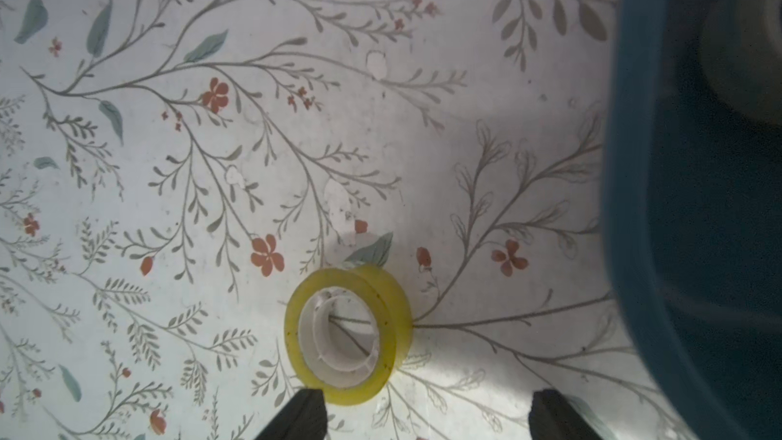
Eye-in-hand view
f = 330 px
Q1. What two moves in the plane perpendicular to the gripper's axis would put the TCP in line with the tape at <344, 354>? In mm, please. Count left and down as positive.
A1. (36, 20)

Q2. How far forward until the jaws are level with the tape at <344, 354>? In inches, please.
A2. 1.5

